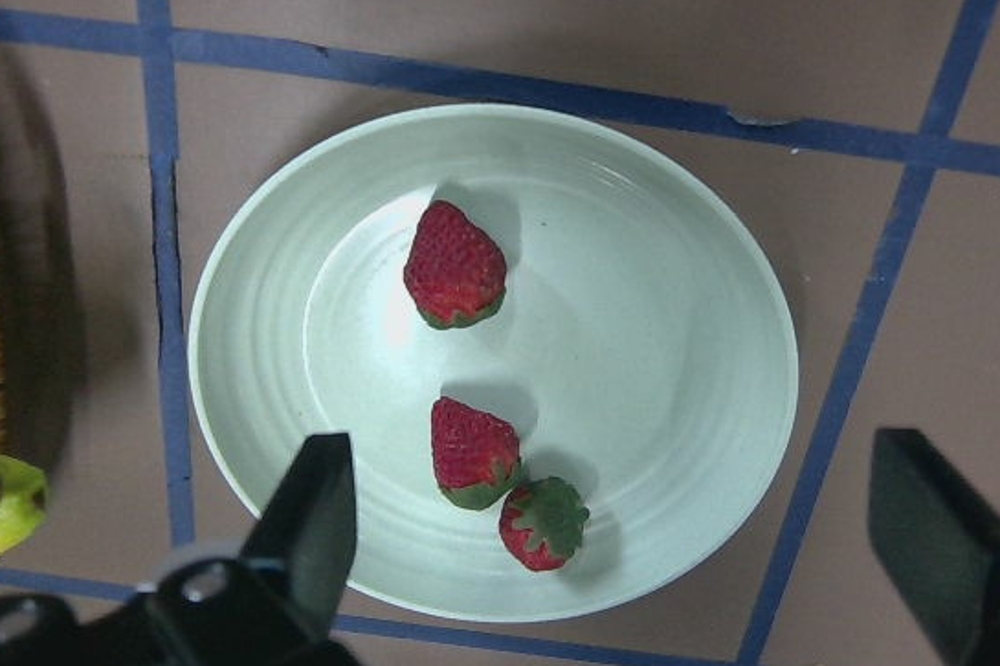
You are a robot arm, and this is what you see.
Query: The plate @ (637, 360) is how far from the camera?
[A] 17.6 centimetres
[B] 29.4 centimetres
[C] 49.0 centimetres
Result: B
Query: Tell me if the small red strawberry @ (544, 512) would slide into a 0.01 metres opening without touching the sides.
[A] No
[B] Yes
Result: A
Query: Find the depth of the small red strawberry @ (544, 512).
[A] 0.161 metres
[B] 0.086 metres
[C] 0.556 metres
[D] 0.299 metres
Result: D
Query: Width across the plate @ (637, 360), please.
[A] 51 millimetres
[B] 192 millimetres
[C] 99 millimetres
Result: B
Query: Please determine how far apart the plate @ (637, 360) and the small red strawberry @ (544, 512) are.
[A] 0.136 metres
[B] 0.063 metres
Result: B
